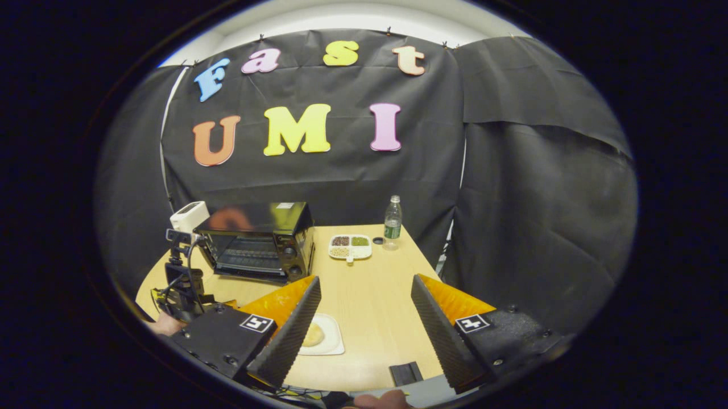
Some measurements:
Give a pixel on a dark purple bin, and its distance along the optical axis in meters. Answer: I'd need a view that shows the dark purple bin, and this one doesn't.
Where in the image can you see the bun? Answer: <312, 336>
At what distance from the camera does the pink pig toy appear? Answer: There isn't a pink pig toy in this view.
